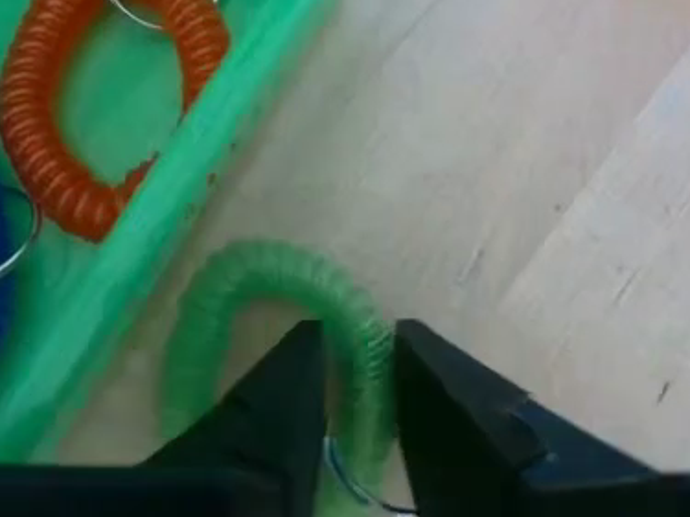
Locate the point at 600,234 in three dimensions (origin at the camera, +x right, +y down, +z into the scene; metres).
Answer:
(0.043, -0.004, 0.105)

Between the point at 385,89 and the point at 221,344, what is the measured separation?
0.053 m

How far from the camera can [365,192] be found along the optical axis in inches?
4.05

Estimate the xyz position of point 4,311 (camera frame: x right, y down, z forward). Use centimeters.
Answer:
(-5.5, 0.9, 9.2)

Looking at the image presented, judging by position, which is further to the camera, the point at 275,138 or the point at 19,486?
the point at 275,138

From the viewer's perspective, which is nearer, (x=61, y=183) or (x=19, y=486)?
(x=19, y=486)

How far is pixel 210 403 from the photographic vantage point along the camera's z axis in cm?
9.8

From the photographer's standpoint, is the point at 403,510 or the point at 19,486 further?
the point at 403,510

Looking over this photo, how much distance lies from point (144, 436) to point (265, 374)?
3.0 cm

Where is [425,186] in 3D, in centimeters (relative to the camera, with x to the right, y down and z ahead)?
(1.4, -1.2, 10.4)

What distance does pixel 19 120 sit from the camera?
0.309ft

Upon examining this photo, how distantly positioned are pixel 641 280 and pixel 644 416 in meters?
0.022

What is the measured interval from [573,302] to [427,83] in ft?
0.148

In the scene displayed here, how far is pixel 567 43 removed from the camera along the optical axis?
10.9 centimetres

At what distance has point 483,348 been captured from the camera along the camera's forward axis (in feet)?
0.332

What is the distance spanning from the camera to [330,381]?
99 millimetres

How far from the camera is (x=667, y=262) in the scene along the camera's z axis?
0.105m

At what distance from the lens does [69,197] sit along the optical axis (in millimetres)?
94

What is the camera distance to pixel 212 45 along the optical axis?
0.322ft

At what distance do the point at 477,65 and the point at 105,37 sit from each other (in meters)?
0.066
